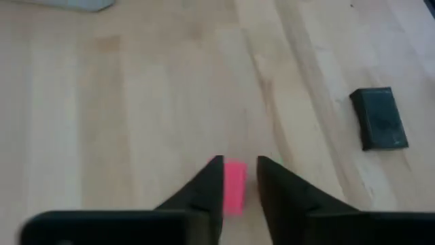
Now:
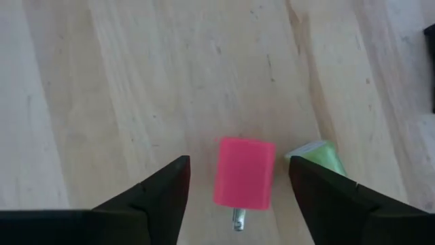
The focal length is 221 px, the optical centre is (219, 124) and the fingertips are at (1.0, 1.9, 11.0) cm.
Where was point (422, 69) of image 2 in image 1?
[351, 121]
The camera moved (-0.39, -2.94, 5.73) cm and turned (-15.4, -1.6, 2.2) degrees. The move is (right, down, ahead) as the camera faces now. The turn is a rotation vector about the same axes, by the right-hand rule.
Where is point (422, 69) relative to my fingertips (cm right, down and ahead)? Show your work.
Match in image 1: (351, 121)
Lens distortion: small
Corrected for the turn = (351, 121) rotated by (15.4, 1.6, -2.2) degrees = (364, 54)
Shift in x = 364 - 422 = -58 px
Pixels from centre = 364 - 219 = 145 px
Depth = (focal length × move right - pixels from centre × move ahead) / shift = (221 × (-0.39) - 145 × 5.73) / (-58) = (-86.19 - 830.85) / (-58) = -917.04 / (-58) = 15.8 cm
Right of the camera ≈ 14.7 cm
Down from the camera ≈ -4.0 cm
From the fingertips = (right, down, depth) - fingertips = (14.7, -4.0, 15.8) - (1.0, 1.9, 11.0) = (13.7, -5.9, 4.8) cm
Between the fingers? no
